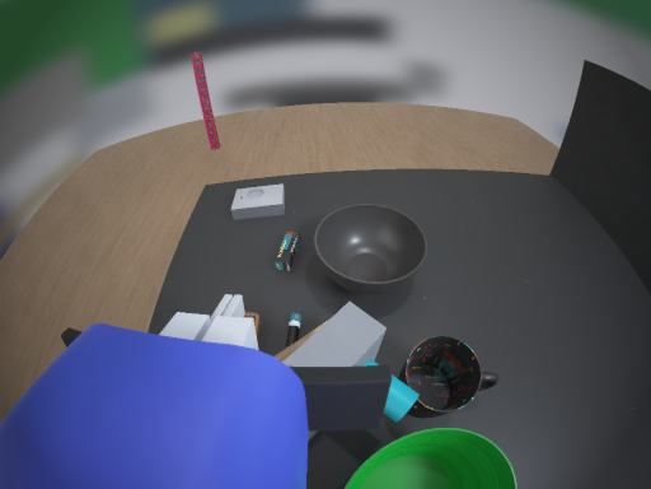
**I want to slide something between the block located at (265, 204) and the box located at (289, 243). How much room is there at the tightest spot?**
7.1 cm.

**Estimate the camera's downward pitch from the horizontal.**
45 deg.

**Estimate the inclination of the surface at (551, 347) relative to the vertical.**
90 deg.

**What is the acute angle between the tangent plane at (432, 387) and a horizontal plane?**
0 deg.

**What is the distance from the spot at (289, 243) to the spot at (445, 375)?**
29.7 cm.

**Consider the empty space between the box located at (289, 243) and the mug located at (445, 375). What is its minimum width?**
21.8 cm.

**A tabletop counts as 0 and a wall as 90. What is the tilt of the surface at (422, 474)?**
0 deg.

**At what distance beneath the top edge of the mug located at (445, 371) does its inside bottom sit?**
7.1 cm.

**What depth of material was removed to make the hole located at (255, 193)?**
0.6 cm.

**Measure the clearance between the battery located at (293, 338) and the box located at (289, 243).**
8.3 cm.

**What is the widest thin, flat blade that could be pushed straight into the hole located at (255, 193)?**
3.6 cm.

